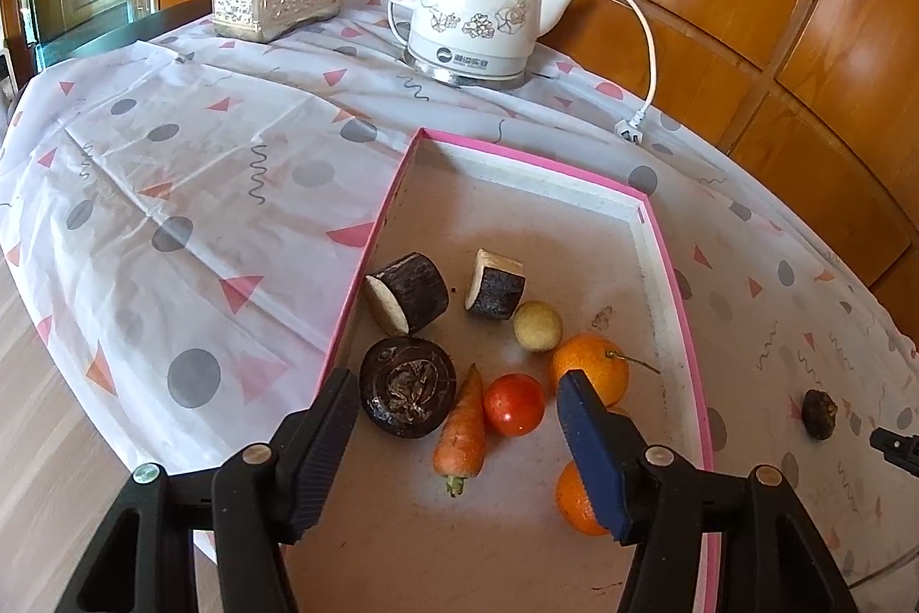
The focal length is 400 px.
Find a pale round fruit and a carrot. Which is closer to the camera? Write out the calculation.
Pale round fruit: pixel (537, 323), depth ≈ 19.7 cm
Carrot: pixel (461, 443), depth ≈ 15.1 cm
Comparison: 15.1 < 19.7
Closer to the camera: carrot
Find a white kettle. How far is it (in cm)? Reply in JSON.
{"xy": [479, 6], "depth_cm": 34.3}
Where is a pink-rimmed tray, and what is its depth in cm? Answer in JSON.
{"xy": [411, 569], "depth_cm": 12.8}
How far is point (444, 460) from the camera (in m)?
0.148
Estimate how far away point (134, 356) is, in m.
0.156
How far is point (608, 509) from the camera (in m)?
0.067
